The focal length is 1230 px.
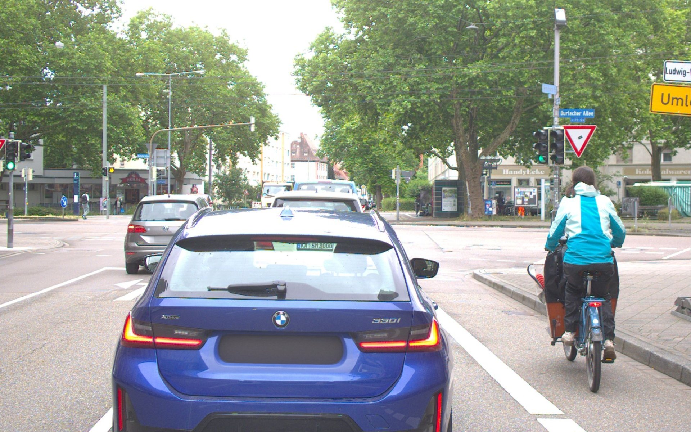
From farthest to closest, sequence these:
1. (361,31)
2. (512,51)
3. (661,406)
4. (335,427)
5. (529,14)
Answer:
1. (512,51)
2. (361,31)
3. (529,14)
4. (661,406)
5. (335,427)

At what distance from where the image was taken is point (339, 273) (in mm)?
6602

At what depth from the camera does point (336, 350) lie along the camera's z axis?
5771 millimetres

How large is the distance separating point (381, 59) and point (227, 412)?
67221mm

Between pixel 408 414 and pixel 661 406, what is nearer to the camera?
pixel 408 414

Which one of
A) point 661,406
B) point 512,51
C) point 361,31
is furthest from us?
point 512,51

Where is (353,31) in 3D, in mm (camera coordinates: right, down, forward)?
(660, -11114, 76824)

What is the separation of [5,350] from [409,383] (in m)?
7.31

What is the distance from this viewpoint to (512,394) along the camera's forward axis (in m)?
9.74

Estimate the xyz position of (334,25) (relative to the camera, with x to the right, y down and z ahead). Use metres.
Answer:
(-0.55, -11.38, 75.79)

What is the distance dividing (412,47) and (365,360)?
6554cm

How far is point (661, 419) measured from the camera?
8771mm

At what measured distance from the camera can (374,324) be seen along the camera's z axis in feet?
18.9

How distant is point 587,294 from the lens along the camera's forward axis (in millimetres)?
9922

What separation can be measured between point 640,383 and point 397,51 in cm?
5932

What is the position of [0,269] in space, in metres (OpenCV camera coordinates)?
(-7.31, 1.23, 26.26)

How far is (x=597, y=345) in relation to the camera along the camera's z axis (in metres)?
9.76

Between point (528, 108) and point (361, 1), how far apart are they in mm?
12032

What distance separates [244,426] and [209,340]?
0.42 meters

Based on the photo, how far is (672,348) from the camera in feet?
39.3

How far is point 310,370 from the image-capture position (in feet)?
18.9

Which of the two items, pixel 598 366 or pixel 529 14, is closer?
pixel 598 366

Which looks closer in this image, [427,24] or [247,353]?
[247,353]
